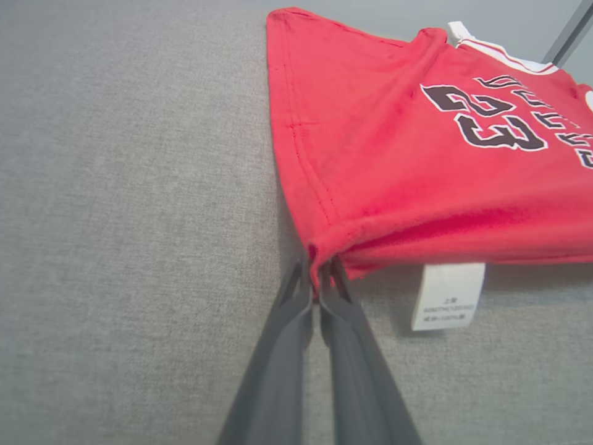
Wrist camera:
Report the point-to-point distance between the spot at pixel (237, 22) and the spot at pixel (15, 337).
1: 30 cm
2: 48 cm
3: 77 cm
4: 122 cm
1: 30 cm
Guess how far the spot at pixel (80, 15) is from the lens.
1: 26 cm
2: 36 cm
1: 26 cm
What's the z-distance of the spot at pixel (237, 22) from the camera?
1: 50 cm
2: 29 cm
2: 29 cm
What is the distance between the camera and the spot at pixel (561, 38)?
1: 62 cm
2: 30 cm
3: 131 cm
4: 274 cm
1: 62 cm
